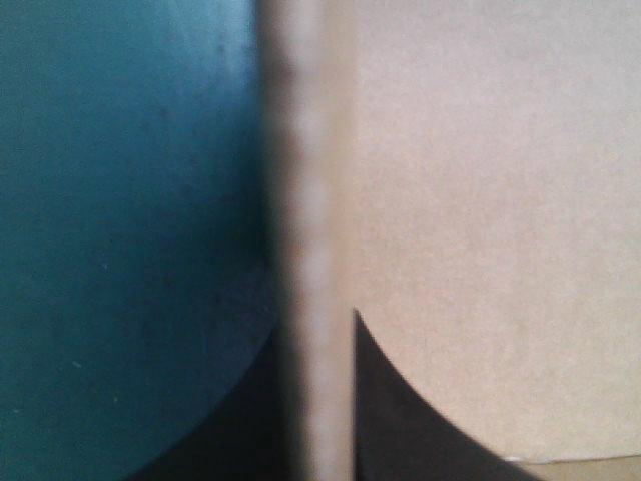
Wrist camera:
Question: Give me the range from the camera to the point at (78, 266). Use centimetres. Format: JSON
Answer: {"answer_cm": 16.7}

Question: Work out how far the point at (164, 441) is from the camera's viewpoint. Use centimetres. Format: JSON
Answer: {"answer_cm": 18.8}

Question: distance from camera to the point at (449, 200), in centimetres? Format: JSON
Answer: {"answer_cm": 18.6}

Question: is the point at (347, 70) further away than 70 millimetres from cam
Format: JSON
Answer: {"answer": true}

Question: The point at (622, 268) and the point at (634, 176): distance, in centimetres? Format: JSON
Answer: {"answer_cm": 3.7}

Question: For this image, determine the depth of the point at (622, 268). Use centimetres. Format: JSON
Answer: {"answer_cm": 19.9}

